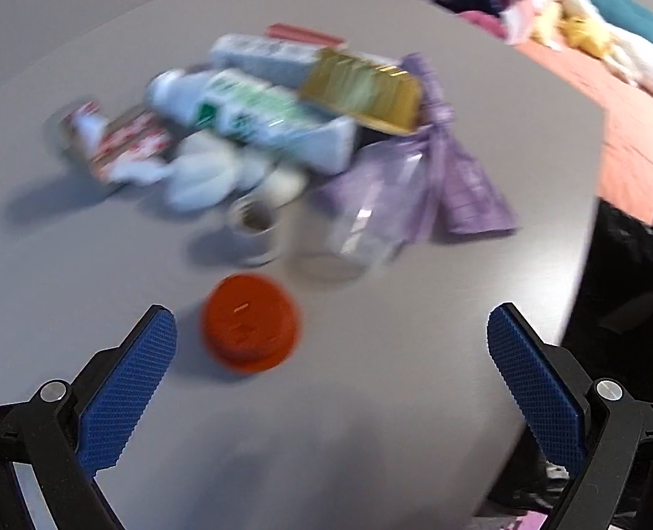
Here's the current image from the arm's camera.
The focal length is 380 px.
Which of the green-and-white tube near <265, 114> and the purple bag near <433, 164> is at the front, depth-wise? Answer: The green-and-white tube
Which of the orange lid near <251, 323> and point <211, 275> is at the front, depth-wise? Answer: The orange lid near <251, 323>
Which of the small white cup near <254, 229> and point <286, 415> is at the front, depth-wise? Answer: Point <286, 415>
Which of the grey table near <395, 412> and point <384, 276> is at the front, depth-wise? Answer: The grey table near <395, 412>
